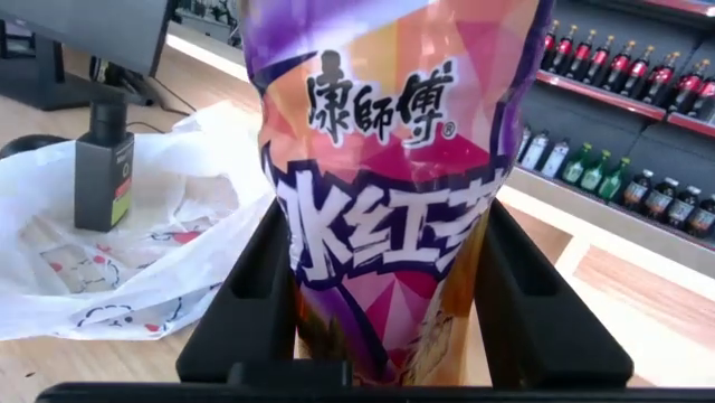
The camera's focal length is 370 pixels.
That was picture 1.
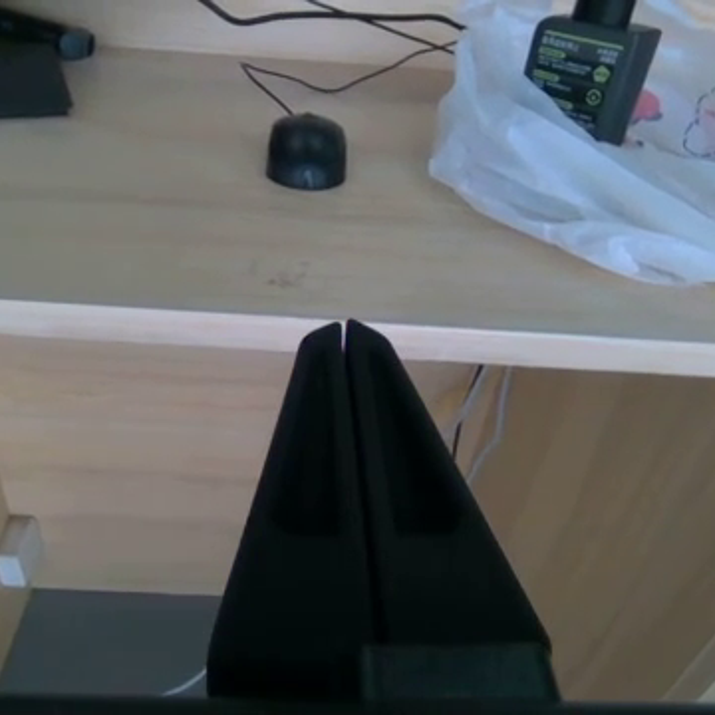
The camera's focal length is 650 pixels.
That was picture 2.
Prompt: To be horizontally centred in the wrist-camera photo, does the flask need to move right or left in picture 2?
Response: left

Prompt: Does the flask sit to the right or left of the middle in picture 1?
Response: left

